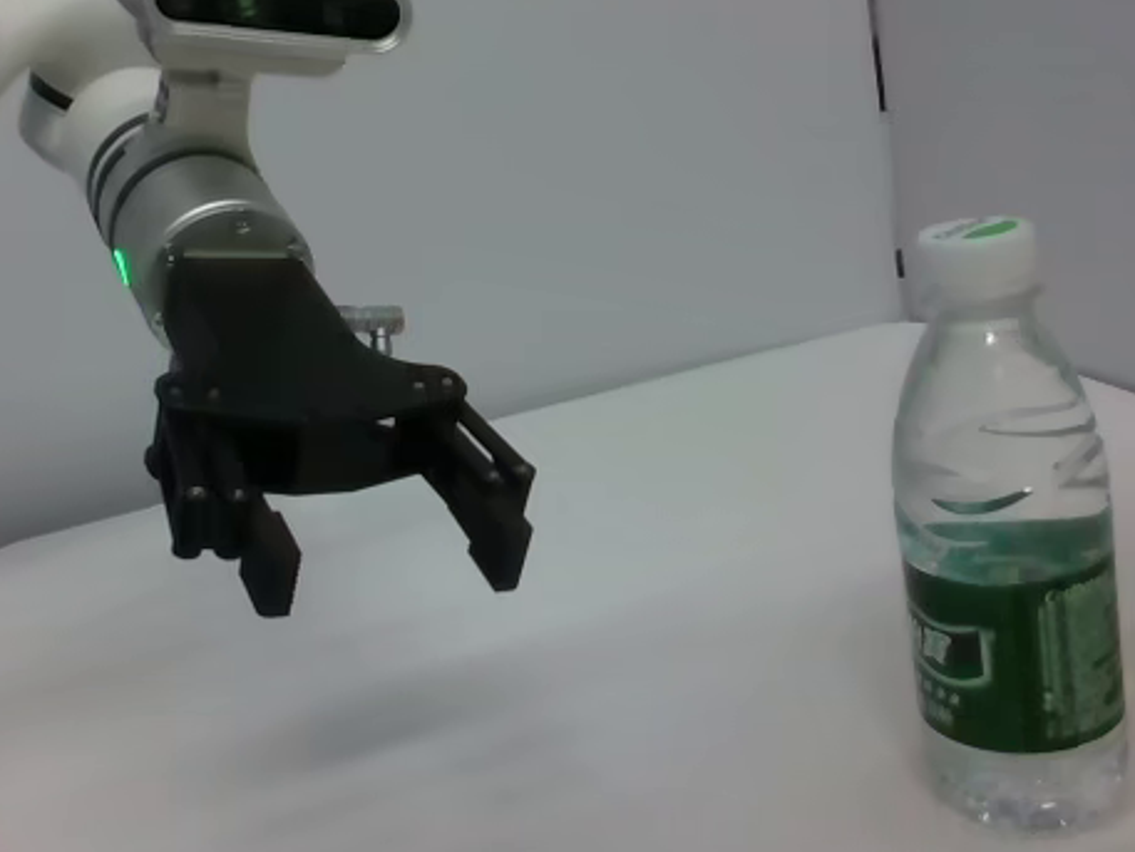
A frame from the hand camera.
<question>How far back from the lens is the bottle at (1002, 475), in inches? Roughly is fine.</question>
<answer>roughly 17 inches</answer>
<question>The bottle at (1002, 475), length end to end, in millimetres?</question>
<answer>roughly 182 millimetres</answer>
